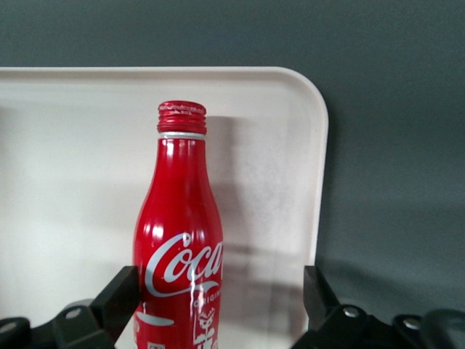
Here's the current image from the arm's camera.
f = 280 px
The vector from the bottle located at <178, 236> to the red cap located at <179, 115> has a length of 63 mm.
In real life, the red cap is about 25 mm long.
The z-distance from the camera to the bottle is 138 mm.
